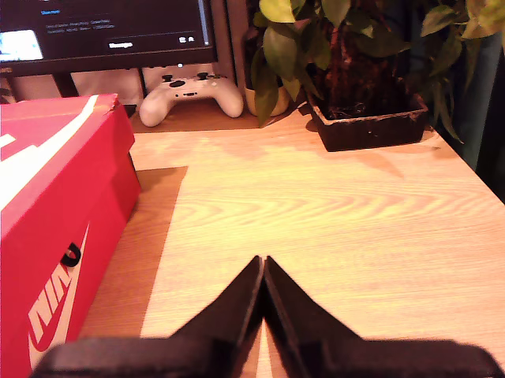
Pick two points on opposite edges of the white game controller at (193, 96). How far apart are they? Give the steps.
Actual span: about 14.8 cm
Edges: (142, 102), (239, 92)
Span in pixels = sqrt((239 - 142)^2 + (102 - 92)^2) = 98 px
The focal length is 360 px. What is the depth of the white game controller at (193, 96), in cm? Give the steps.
Distance = focal length * actual span / span in pixels = 360 * 14.8 / 98 = 54.4 cm
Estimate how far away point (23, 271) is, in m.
0.206
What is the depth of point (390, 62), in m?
0.439
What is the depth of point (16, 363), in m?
0.200
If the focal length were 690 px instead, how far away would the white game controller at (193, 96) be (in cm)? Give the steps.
Distance = focal length * actual span / span in pixels = 690 * 14.8 / 98 = 104.2 cm
